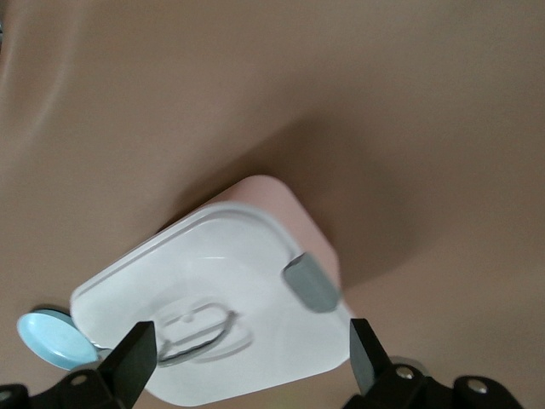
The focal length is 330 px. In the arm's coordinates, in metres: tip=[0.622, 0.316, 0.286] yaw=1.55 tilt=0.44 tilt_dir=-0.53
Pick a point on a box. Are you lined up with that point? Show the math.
Box: at (221, 273)
Going straight down, the gripper lands at: (314, 145)
Offset right in the picture ≈ -0.073 m
Offset up in the picture ≈ -0.088 m
Picture right, in the arm's axes = (cos(yaw), sin(yaw)) = (cos(1.55), sin(1.55)) = (0.021, 1.000)
Picture up, in the arm's axes = (-sin(yaw), cos(yaw)) = (-1.000, 0.021)
Move = offset right × picture right + offset up × picture up = -0.073 × (0.021, 1.000) + (-0.088) × (-1.000, 0.021) = (0.086, -0.075) m
Goal = tip + move = (0.622, 0.316) + (0.086, -0.075) = (0.708, 0.241) m
Length of the move = √(0.086² + (-0.075)²) = 0.114 m
Lined up (within 0.02 m)? 0.114 ≥ 0.02, so no
